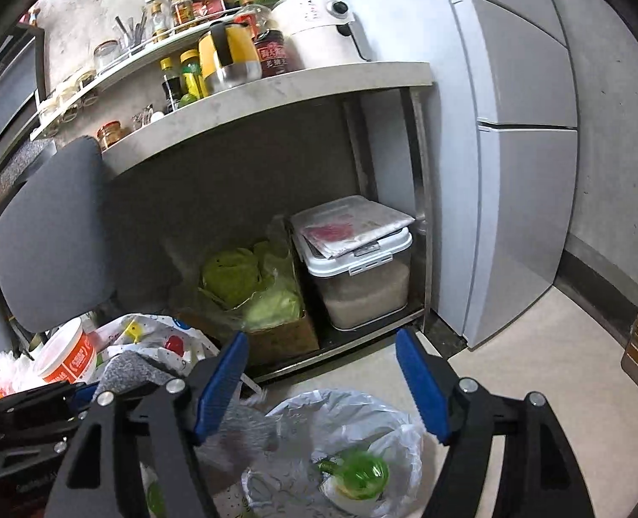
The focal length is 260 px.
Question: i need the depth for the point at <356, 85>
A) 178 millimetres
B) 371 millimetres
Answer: B)

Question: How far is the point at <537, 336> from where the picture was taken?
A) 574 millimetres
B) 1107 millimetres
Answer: A)

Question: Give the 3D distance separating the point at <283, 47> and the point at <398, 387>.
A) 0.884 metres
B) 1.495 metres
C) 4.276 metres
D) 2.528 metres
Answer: A)

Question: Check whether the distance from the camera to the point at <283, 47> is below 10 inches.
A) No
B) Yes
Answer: A)

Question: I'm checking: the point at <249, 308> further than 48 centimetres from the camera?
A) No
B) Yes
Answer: B)

